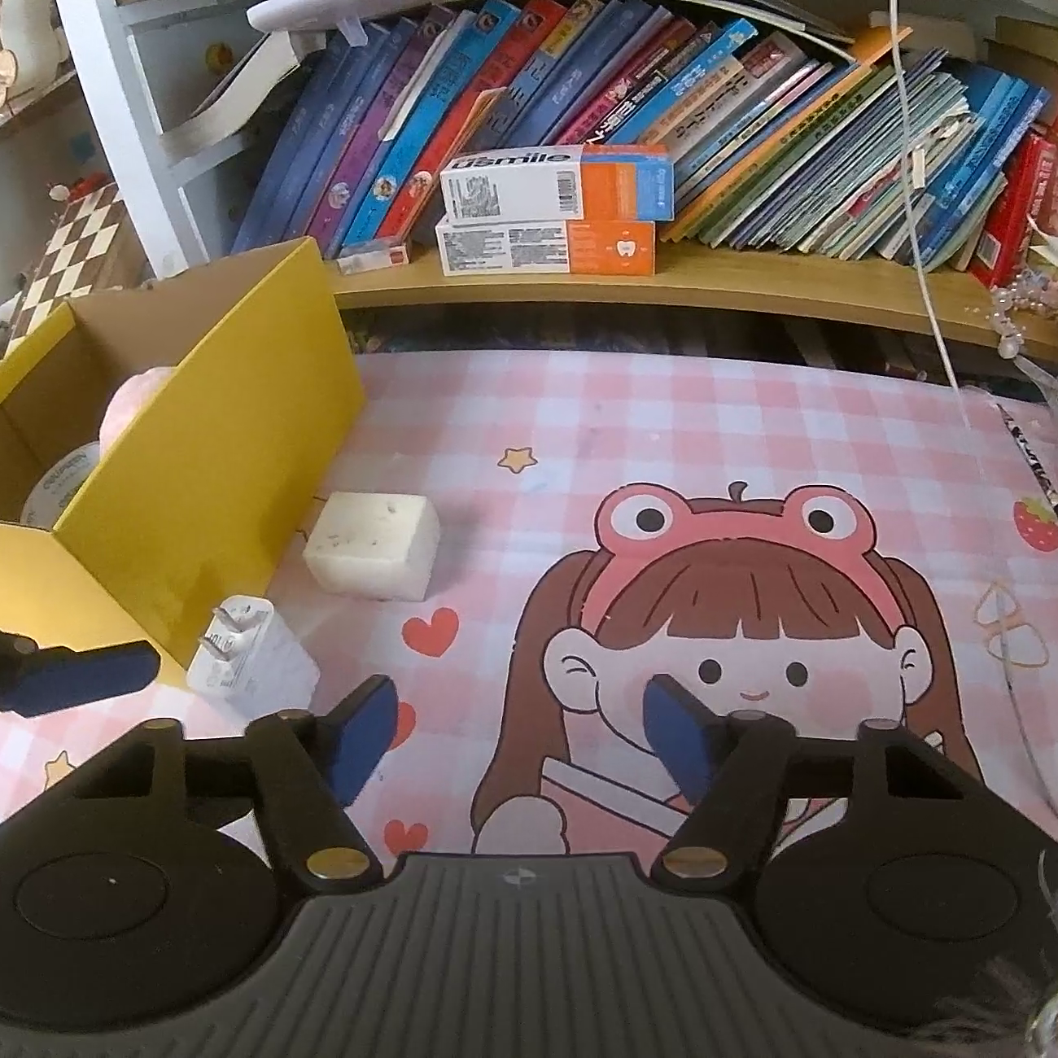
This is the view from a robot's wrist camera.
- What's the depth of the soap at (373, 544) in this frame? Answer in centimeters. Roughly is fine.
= 26
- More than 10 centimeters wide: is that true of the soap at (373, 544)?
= no
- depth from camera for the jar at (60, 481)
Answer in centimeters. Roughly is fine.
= 32
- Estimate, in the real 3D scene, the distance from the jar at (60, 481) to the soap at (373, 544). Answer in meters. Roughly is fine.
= 0.25
